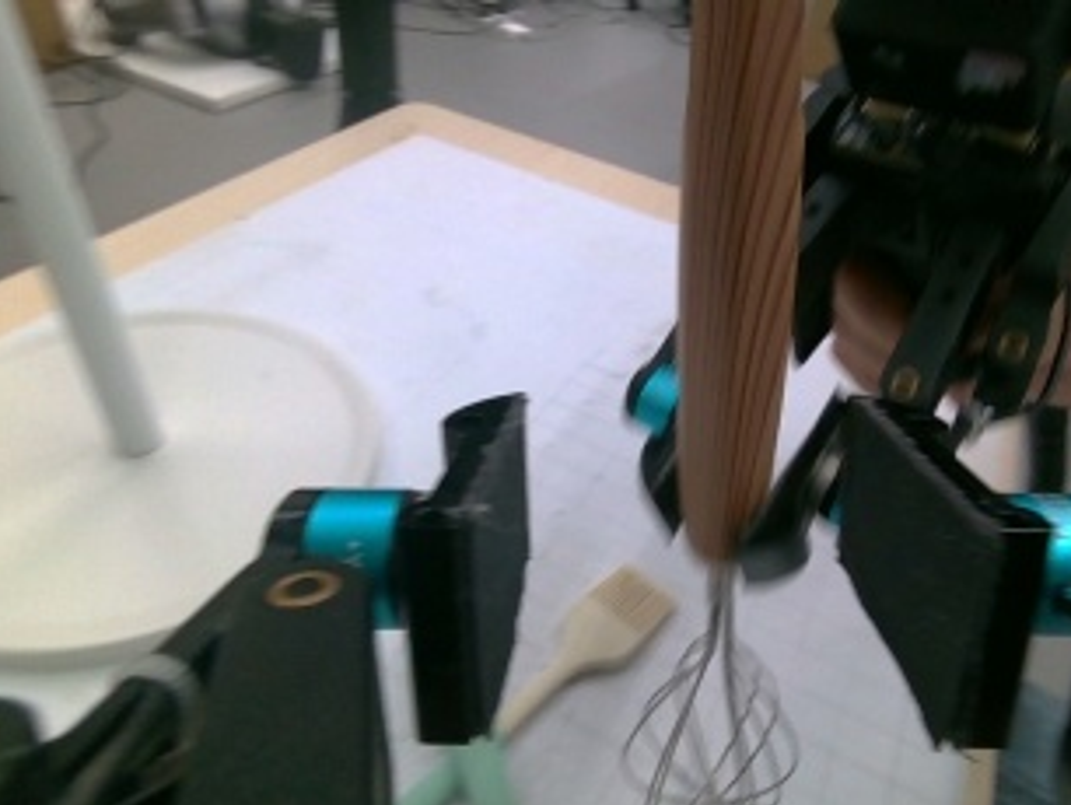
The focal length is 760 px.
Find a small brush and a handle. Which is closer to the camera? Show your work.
Small brush: at (596, 631), depth ≈ 30.9 cm
Handle: at (736, 264), depth ≈ 11.2 cm
Compare the depths: 11.2 < 30.9
Closer to the camera: handle
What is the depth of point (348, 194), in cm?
55.1
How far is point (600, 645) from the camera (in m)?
0.305
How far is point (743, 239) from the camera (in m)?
0.110
